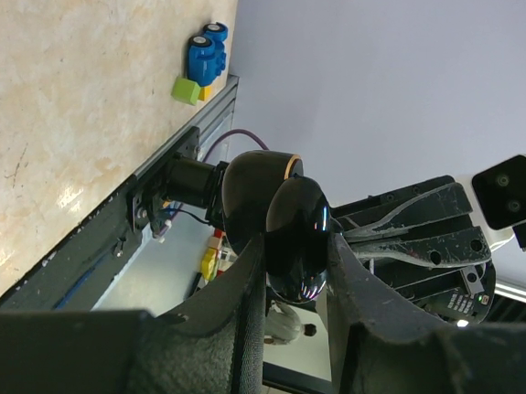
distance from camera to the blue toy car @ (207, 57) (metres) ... 0.50
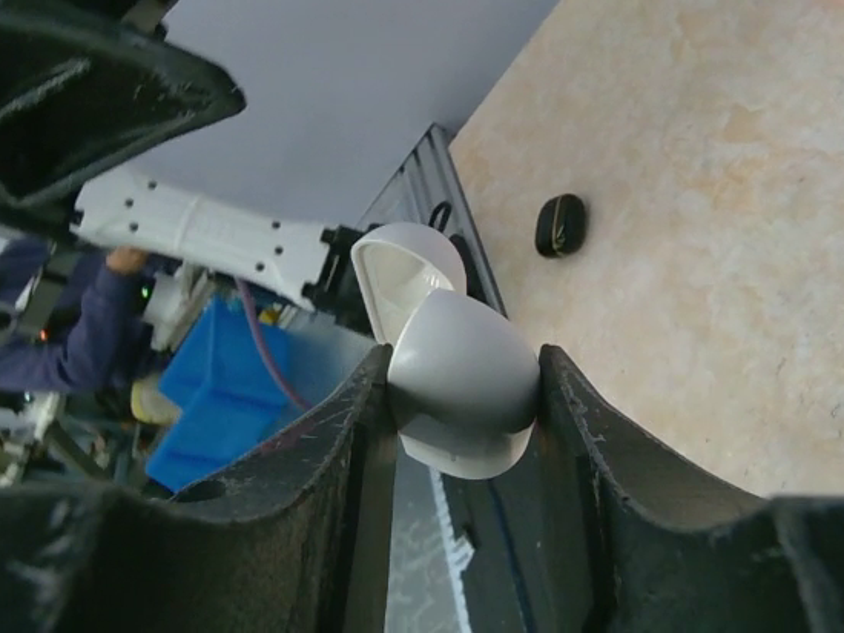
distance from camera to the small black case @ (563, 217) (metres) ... 0.53
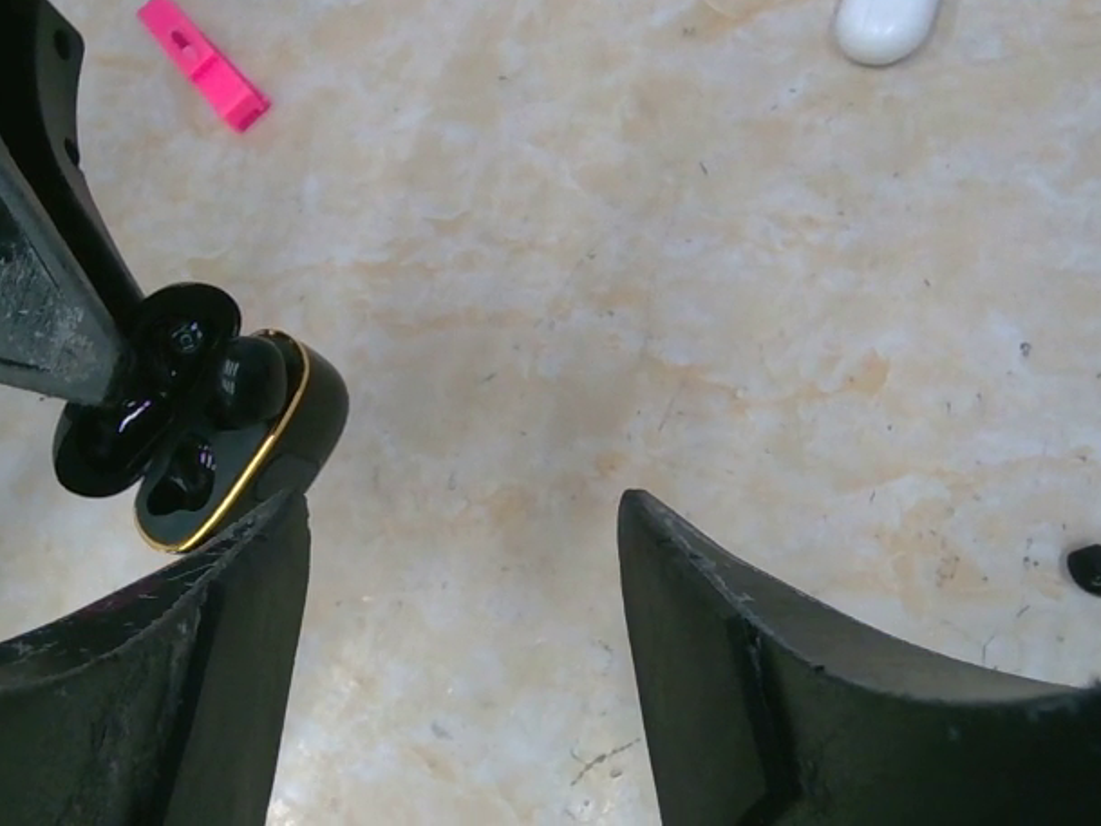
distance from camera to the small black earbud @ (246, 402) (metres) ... 0.16
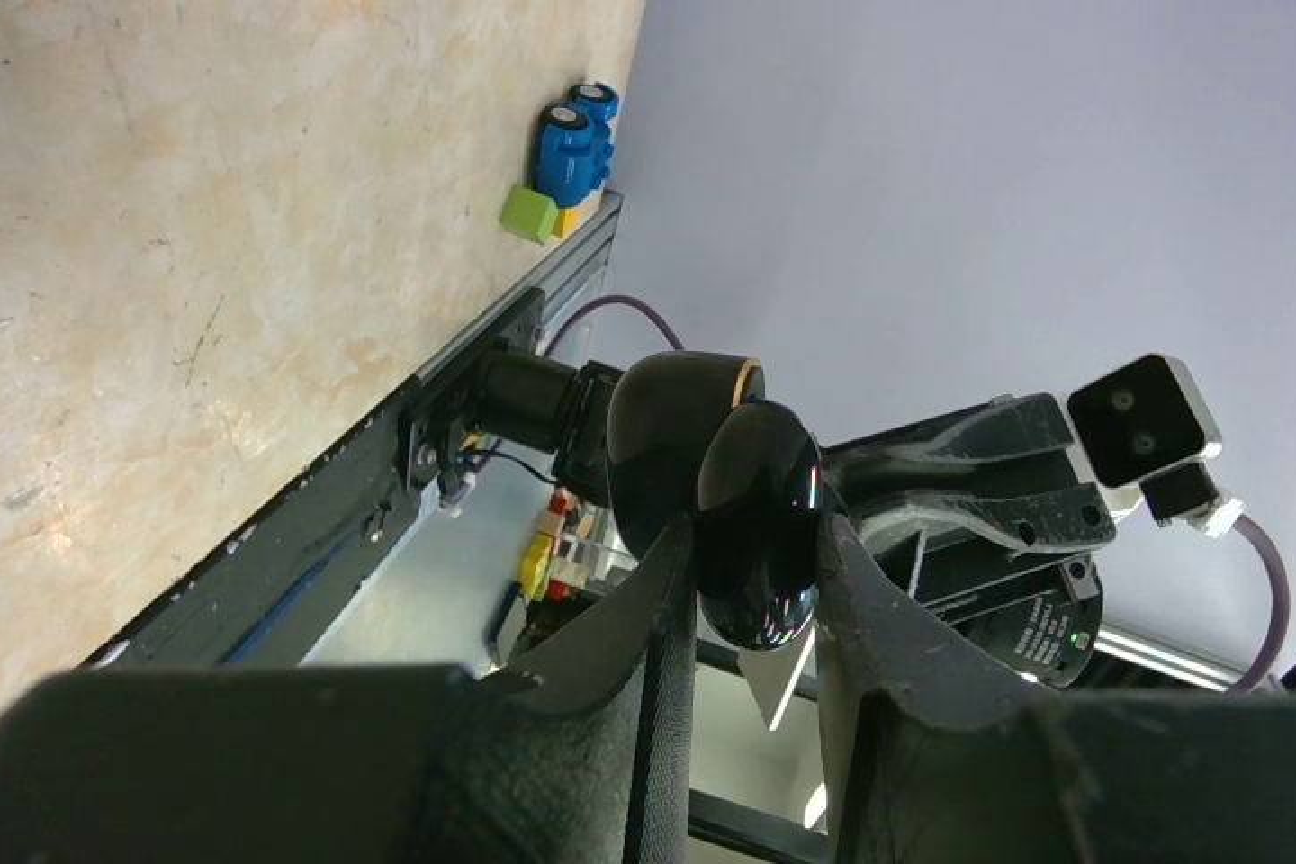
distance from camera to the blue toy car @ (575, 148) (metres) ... 0.49
